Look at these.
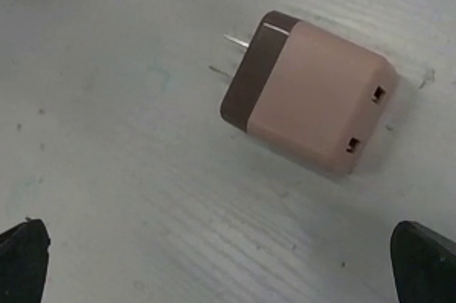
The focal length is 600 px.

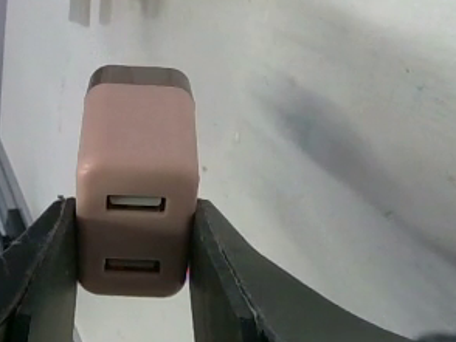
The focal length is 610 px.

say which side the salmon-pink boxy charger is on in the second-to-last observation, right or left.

right

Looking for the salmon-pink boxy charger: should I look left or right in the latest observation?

left

